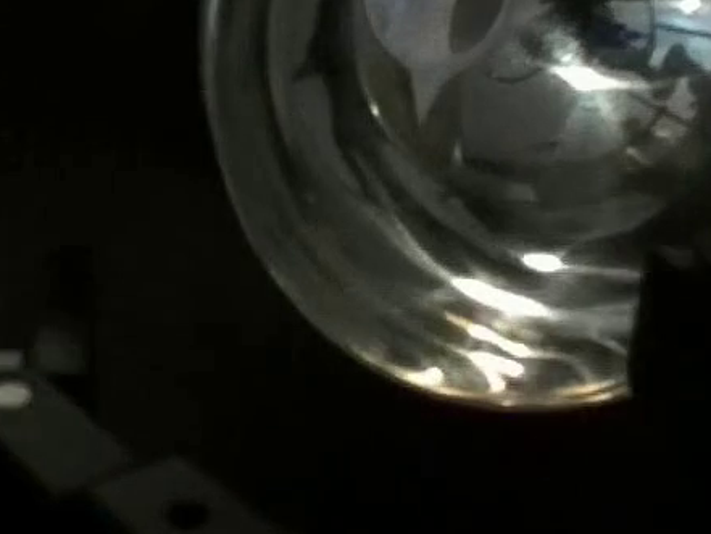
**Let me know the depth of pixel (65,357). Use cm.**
About 12.9 cm.

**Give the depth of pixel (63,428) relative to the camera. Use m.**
About 0.112 m.

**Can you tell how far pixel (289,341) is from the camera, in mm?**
About 252 mm.

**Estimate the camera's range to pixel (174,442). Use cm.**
About 25.0 cm.

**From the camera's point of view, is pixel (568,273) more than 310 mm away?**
No.

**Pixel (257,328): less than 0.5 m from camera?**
Yes.

